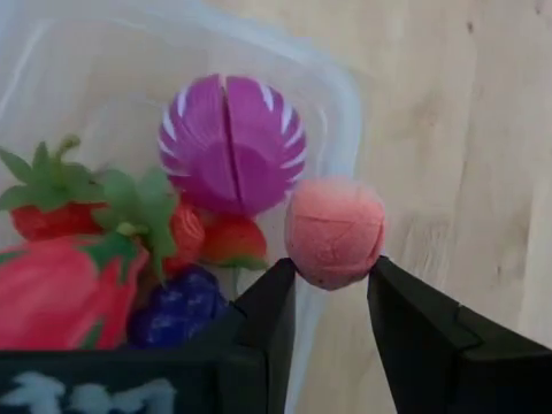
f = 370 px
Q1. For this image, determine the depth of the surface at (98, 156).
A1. Roughly 165mm from the viewpoint.

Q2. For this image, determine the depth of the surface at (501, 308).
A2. Roughly 194mm from the viewpoint.

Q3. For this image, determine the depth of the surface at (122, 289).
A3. Roughly 116mm from the viewpoint.

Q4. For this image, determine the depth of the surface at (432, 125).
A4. Roughly 198mm from the viewpoint.

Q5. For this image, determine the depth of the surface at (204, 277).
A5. Roughly 136mm from the viewpoint.

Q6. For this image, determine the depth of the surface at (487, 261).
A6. Roughly 196mm from the viewpoint.

